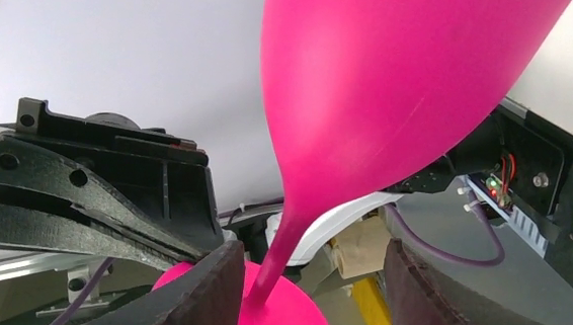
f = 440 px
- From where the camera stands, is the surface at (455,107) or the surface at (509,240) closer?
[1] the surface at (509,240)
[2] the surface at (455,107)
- [2] the surface at (455,107)
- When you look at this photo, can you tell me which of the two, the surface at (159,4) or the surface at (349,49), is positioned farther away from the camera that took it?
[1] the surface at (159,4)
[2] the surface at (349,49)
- [1] the surface at (159,4)
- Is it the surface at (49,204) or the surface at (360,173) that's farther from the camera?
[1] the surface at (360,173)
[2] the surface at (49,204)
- [2] the surface at (49,204)
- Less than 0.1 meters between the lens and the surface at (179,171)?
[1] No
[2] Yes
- [1] No
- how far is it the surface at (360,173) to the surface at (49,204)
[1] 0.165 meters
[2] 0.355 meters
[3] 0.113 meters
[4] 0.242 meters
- [1] 0.165 meters
